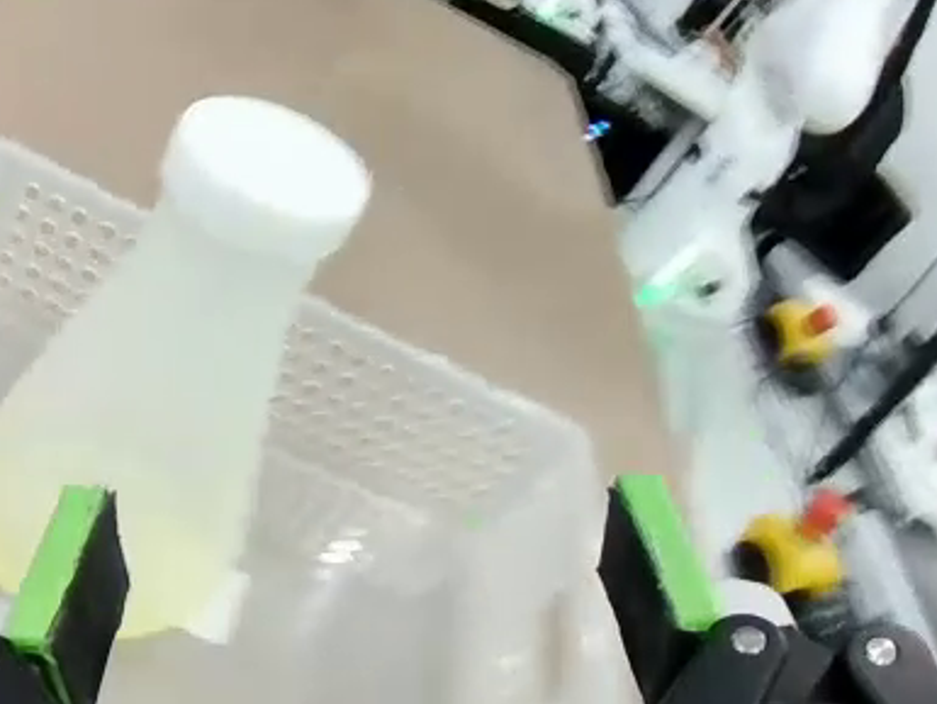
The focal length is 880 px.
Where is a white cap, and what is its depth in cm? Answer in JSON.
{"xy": [259, 174], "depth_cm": 20.9}
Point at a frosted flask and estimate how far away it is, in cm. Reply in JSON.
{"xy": [144, 398], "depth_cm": 23.5}
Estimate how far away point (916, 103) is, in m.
3.081
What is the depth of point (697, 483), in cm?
81.8
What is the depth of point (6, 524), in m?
0.259
